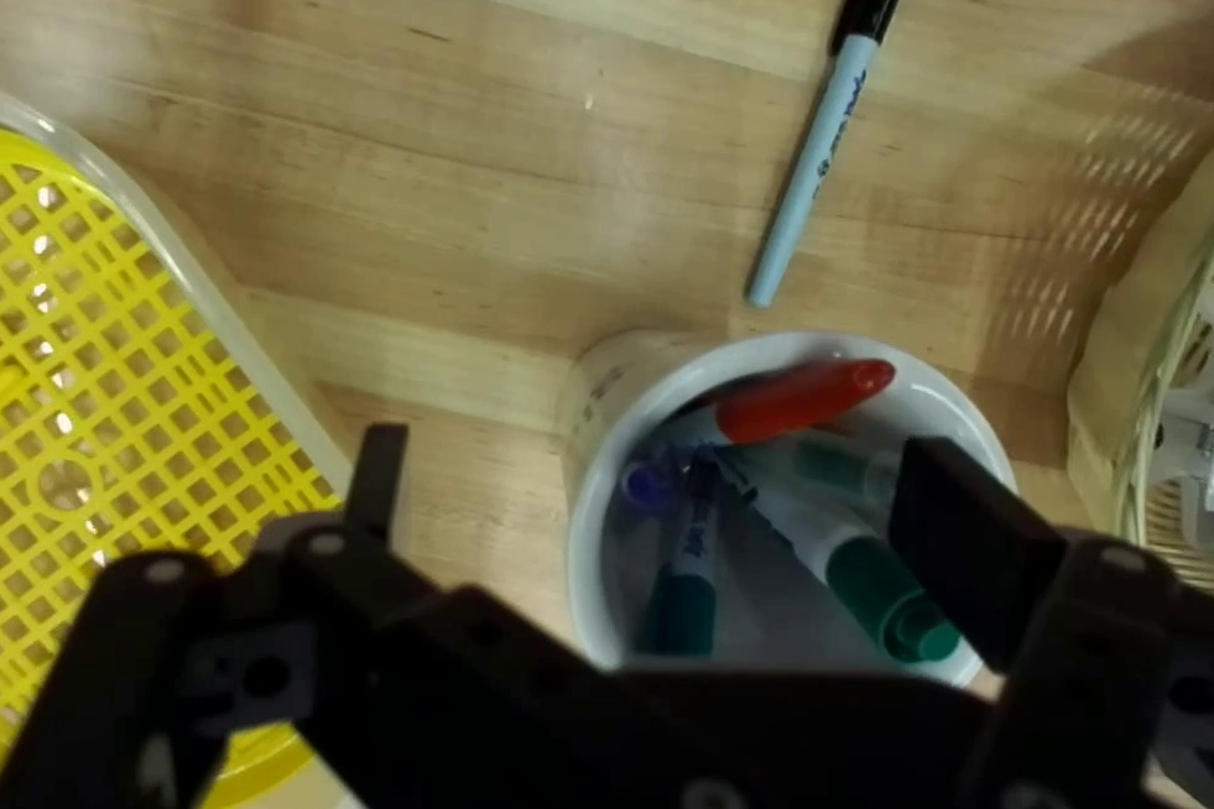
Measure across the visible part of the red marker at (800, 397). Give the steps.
True size: about 4.7 cm
Edges: (667, 441), (893, 368)
Size in the image = sqrt((893 - 667)^2 + (441 - 368)^2) = 237 px
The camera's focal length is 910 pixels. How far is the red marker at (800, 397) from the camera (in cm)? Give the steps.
Depth = focal length * true size / size in the image = 910 * 4.7 / 237 = 18.0 cm
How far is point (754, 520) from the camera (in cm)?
22.4
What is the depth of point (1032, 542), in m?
0.126
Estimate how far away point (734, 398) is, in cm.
18.3
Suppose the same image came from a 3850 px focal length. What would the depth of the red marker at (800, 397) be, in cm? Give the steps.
Depth = focal length * true size / size in the image = 3850 * 4.7 / 237 = 76.4 cm
